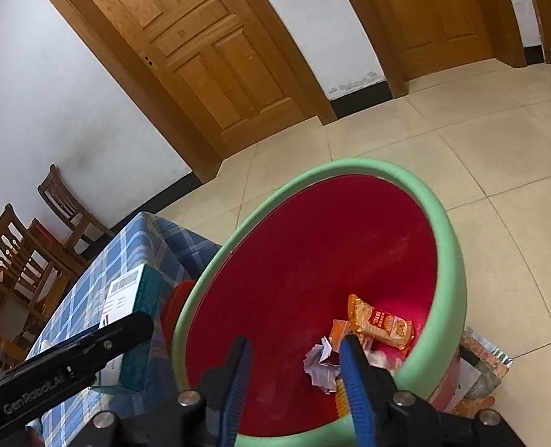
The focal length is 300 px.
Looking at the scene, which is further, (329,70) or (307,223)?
(329,70)

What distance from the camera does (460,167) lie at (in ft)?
2.944

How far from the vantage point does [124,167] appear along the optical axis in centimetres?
191.3

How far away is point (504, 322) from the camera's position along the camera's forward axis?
1.618 ft

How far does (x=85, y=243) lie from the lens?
7.743ft

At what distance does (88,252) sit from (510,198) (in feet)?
10.102

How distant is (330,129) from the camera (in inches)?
62.01

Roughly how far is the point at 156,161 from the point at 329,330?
1851 millimetres

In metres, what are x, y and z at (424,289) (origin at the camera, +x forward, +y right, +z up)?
(0.307, 0.174, -0.073)

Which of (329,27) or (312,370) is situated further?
(329,27)

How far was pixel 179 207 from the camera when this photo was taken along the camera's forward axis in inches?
77.57

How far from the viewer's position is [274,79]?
1693 millimetres

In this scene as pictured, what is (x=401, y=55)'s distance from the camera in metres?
1.485

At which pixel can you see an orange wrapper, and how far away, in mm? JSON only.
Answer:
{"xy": [380, 322], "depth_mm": 346}

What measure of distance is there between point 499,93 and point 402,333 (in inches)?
58.12

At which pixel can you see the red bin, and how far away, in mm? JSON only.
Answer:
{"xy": [318, 271], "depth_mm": 351}

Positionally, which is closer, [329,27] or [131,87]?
[329,27]

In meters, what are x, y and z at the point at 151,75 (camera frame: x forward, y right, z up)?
(1.643, -0.810, 0.993)

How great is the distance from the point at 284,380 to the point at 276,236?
180 millimetres
